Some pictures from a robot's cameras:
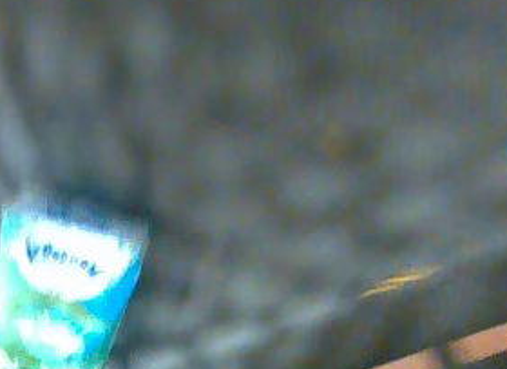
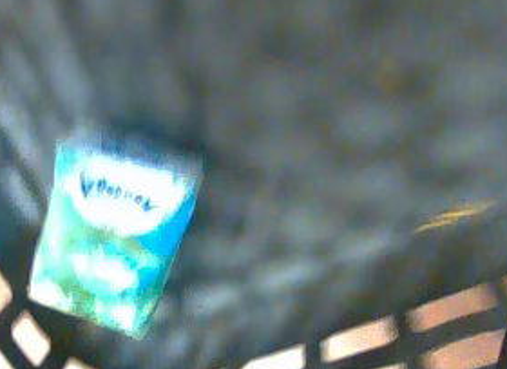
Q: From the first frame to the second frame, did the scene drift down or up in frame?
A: Up
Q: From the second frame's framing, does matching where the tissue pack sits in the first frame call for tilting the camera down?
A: No
